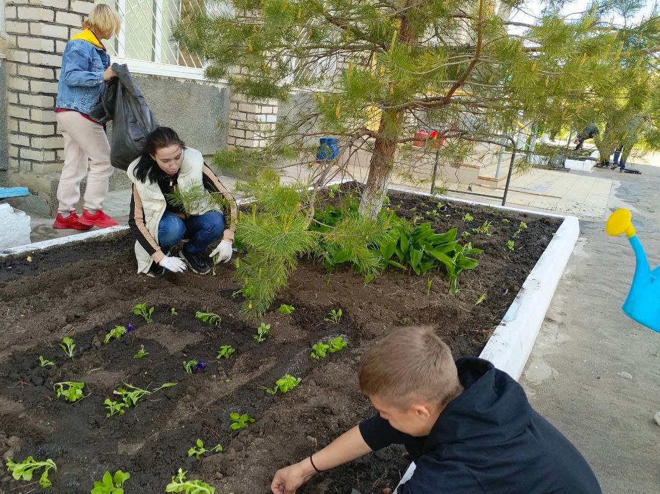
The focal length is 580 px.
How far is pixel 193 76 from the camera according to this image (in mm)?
6598

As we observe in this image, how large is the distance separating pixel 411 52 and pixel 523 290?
168 centimetres

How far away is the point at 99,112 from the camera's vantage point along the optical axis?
13.9 feet

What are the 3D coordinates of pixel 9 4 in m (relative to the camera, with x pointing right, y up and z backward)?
(-2.52, 1.91, -4.52)

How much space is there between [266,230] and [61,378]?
3.49 feet

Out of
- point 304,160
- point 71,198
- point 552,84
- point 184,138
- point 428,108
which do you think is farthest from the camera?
point 184,138

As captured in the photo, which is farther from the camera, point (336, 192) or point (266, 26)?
point (336, 192)

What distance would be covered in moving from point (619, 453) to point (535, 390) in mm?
553

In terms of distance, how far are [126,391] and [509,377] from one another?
1522mm

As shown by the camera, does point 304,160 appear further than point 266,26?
Yes

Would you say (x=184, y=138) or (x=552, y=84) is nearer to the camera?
(x=552, y=84)

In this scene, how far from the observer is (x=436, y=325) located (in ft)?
10.4

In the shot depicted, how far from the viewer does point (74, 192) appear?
4.42 metres

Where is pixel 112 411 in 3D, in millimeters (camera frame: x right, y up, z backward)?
(-815, -617, -2114)

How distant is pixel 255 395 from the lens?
91.5 inches

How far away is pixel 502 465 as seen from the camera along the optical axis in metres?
1.26

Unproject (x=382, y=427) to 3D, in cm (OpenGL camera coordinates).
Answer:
(15, -53, -167)

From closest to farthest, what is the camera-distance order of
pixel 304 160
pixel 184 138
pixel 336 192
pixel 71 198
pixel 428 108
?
pixel 428 108
pixel 304 160
pixel 71 198
pixel 336 192
pixel 184 138

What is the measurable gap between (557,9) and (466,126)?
2.74 ft

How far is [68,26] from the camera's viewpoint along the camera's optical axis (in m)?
4.68

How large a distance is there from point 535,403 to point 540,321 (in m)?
0.96

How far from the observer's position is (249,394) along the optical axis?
2.33 m

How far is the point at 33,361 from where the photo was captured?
238cm
